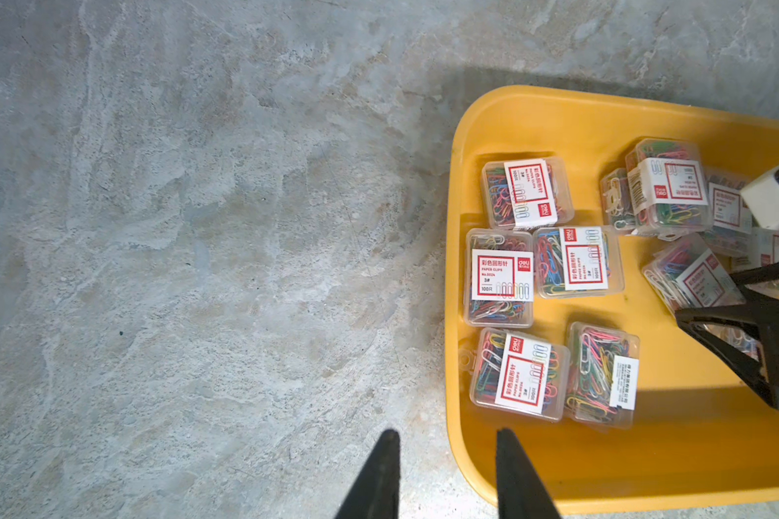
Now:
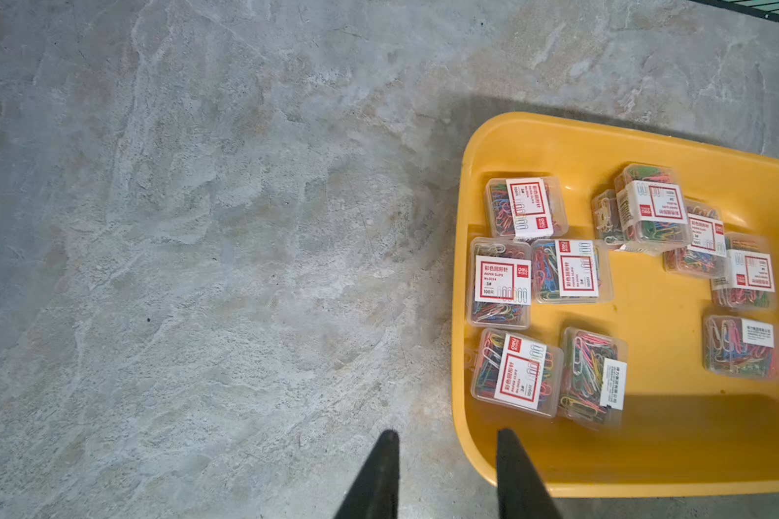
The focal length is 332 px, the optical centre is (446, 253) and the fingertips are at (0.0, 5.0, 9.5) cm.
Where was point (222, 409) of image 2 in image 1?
[206, 424]
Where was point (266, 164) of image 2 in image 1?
[238, 156]
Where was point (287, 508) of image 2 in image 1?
out of view
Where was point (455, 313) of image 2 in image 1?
[449, 314]
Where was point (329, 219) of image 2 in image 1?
[311, 215]
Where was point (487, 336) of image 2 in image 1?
[486, 337]
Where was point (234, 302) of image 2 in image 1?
[212, 309]
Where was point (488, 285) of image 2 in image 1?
[485, 281]
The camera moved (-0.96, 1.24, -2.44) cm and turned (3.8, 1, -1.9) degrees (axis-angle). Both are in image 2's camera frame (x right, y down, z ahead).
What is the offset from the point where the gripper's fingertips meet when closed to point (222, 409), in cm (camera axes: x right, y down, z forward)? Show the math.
Same point in image 1: (206, 424)
Lens distortion: small
With the camera's turn undone = (206, 424) rotated by (-3.8, -1, 1.9) degrees = (182, 447)
Shift in x = 182 − 222 = -40 px
Pixels from centre = 182 − 446 = -264 px
Depth = (focal length × move right − pixels from centre × move ahead) ÷ shift = (332 × (-0.96) − (-264) × (-2.44)) ÷ (-40) = (-318.72 − 644.16) ÷ (-40) = -962.88 ÷ (-40) = 24.1 cm
Right of the camera ≈ -16.3 cm
Down from the camera ≈ 10.6 cm
From the fingertips = (right, down, depth) − fingertips = (-16.3, 10.6, 24.1) − (0.0, 5.0, 9.5) = (-16.3, 5.6, 14.6) cm
Between the fingers? no
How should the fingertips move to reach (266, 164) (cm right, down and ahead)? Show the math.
Same point in image 1: (238, 156)
Lens distortion: small
With the camera's turn undone = (238, 156) rotated by (-3.8, -1, 1.9) degrees = (237, 172)
Shift in x = 237 − 266 = -29 px
Pixels from centre = 237 − 446 = -209 px
Depth = (focal length × move right − pixels from centre × move ahead) ÷ shift = (332 × (-0.96) − (-209) × (-2.44)) ÷ (-29) = (-318.72 − 509.96) ÷ (-29) = -828.68 ÷ (-29) = 28.6 cm
Right of the camera ≈ -15.6 cm
Down from the camera ≈ -7.3 cm
From the fingertips = (right, down, depth) − fingertips = (-15.6, -7.3, 28.6) − (0.0, 5.0, 9.5) = (-15.6, -12.3, 19.1) cm
Between the fingers? no
